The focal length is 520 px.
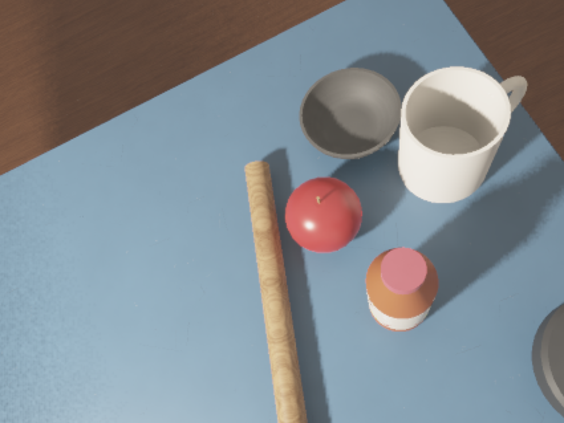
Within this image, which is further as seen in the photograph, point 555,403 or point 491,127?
point 491,127

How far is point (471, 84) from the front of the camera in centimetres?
43.5

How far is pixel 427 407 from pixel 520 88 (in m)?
0.276

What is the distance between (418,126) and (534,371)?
0.778ft

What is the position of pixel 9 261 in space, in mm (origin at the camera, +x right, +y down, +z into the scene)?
(-293, 55, 550)

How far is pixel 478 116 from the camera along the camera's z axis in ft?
1.526

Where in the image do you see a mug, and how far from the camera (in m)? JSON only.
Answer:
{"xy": [453, 127], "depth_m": 0.505}

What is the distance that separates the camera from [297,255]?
1.618ft

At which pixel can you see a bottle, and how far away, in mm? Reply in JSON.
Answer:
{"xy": [401, 288], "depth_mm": 343}

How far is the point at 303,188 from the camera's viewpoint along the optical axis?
0.453 metres

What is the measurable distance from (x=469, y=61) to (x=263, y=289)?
308mm

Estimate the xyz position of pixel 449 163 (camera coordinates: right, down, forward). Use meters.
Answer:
(0.130, -0.037, 0.408)

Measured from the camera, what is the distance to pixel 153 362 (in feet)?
1.582

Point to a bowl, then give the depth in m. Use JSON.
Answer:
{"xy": [351, 113], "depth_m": 0.531}

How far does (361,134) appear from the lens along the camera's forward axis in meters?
0.521

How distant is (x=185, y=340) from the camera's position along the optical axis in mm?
484

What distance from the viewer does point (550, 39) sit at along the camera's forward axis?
1428 mm

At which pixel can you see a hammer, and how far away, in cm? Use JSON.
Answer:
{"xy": [289, 397], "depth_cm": 42.4}

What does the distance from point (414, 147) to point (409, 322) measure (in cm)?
13.9
